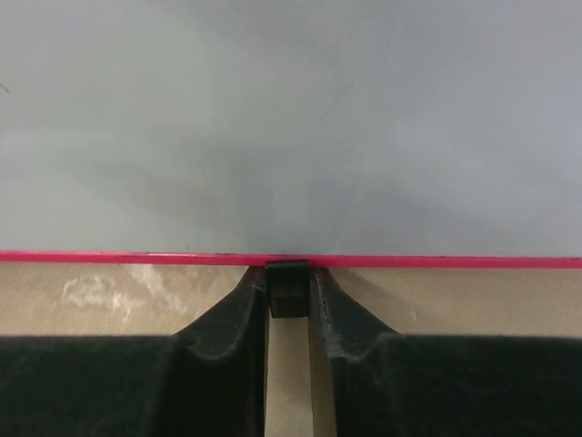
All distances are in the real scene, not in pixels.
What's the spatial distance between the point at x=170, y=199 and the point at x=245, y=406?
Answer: 0.101 m.
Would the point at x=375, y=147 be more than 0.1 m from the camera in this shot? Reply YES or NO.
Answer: YES.
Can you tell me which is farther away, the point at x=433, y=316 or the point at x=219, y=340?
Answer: The point at x=433, y=316.
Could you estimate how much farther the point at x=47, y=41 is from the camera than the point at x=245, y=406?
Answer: 0.076 m.
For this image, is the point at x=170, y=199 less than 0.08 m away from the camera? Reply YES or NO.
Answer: NO.
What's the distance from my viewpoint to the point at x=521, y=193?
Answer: 0.146 m.
